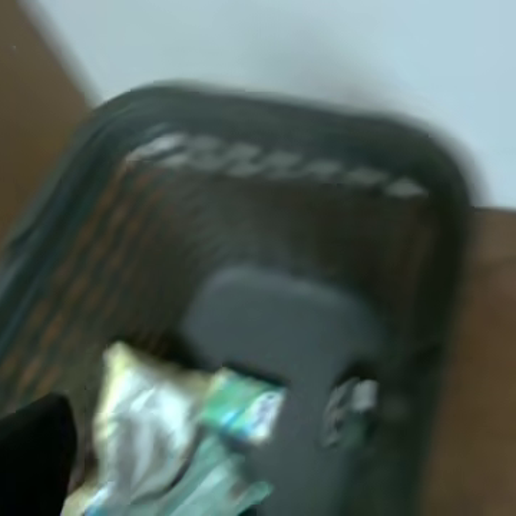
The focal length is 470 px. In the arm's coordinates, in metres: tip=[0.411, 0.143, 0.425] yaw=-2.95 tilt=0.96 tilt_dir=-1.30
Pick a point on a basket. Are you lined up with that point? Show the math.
Basket: pixel (435, 158)
Going straight down, the gripper lands at: (335, 495)
Error right in the picture ≈ 0.080 m
Error up in the picture ≈ 0.195 m
Picture right, in the arm's axes = (cos(yaw), sin(yaw)) = (cos(-2.95), sin(-2.95)) = (-0.982, -0.190)
Picture up, in the arm's axes = (-sin(yaw), cos(yaw)) = (0.190, -0.982)
Move = error right * picture right + error up * picture up = 0.080 * (-0.982, -0.190) + 0.195 * (0.190, -0.982) = (-0.042, -0.207) m
Target = tip + move = (0.411, 0.143) + (-0.042, -0.207) = (0.369, -0.064) m
Distance to move = sqrt((-0.042)^2 + (-0.207)^2) = 0.211 m
Lined up (within 0.02 m)? 0.211 >= 0.02, so no
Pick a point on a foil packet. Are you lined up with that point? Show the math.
Foil packet: pixel (142, 416)
Going straight down, the gripper lands at: (335, 495)
Error right in the picture ≈ -0.162 m
Error up in the picture ≈ 0.057 m
Picture right, in the arm's axes = (cos(yaw), sin(yaw)) = (cos(-2.95), sin(-2.95)) = (-0.982, -0.190)
Picture up, in the arm's axes = (-sin(yaw), cos(yaw)) = (0.190, -0.982)
Move = error right * picture right + error up * picture up = -0.162 * (-0.982, -0.190) + 0.057 * (0.190, -0.982) = (0.170, -0.025) m
Target = tip + move = (0.411, 0.143) + (0.170, -0.025) = (0.581, 0.118) m
Distance to move = sqrt(0.170^2 + (-0.025)^2) = 0.172 m
Lined up (within 0.02 m)? 0.172 >= 0.02, so no
